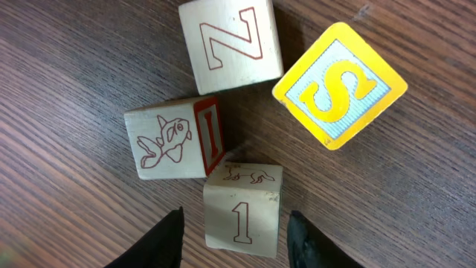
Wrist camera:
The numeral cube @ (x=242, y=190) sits 14 millimeters from the gripper's fingertips.
